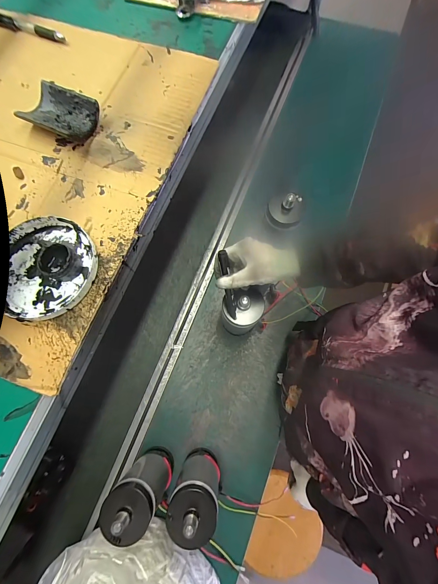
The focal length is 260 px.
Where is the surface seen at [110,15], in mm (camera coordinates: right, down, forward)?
(-200, -511, 484)

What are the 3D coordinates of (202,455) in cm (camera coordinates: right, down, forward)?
(-3.6, 35.2, 56.4)

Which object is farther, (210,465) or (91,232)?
(210,465)

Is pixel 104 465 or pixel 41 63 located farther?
pixel 104 465

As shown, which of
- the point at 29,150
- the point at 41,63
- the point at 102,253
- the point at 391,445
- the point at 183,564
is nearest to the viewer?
the point at 391,445

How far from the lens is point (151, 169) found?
0.344 m

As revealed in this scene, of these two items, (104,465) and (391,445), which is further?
(104,465)

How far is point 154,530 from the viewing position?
0.521 m

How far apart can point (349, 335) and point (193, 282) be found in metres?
0.470

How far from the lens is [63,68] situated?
41.4cm

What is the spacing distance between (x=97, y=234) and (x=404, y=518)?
40.3 centimetres

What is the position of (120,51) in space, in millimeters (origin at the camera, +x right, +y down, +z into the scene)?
(-159, -390, 424)

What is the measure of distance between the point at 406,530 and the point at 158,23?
2.455ft

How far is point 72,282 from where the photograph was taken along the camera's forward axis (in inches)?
11.53

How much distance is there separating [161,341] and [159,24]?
641mm

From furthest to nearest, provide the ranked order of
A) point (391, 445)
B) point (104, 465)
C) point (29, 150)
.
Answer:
point (104, 465), point (29, 150), point (391, 445)

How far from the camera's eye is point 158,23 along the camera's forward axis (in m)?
0.458

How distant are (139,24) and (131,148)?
285 millimetres

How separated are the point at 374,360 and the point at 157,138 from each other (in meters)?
0.379

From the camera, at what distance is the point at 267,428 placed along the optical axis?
0.630 metres

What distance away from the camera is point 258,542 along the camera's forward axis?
84.8cm

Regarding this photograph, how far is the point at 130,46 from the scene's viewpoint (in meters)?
0.427

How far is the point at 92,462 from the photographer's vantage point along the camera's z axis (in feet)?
1.997
